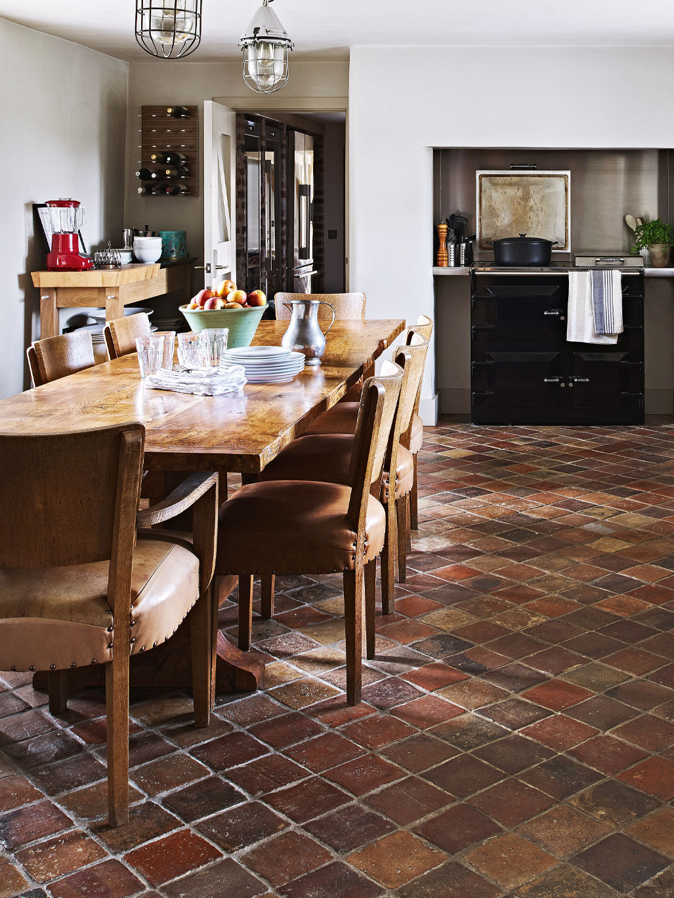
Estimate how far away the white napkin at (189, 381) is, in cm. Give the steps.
Endpoints: (144, 383), (246, 379)
Real size ≈ 31.5 cm
Size in the image = √((246 − 144)² + (383 − 379)²) = 102 px
Focal length ≈ 1100 px
Depth = focal length × real size / size in the image = 1100 × 31.5 / 102 = 339.7 cm
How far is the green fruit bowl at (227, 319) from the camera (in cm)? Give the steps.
Endpoints: (179, 309), (267, 307)
Real size ≈ 29.7 cm
Size in the image = √((267 − 179)² + (309 − 307)²) = 88 px
Depth = focal length × real size / size in the image = 1100 × 29.7 / 88 = 371.2 cm
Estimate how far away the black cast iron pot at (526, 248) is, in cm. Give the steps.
Endpoints: (493, 250), (552, 250)
Real size ≈ 38.6 cm
Size in the image = 552 − 493 = 59 px
Depth = focal length × real size / size in the image = 1100 × 38.6 / 59 = 719.7 cm
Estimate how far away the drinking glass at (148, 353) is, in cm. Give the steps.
Endpoints: (150, 334), (150, 375)
Real size ≈ 12.6 cm
Size in the image = 375 − 334 = 41 px
Depth = focal length × real size / size in the image = 1100 × 12.6 / 41 = 338.0 cm
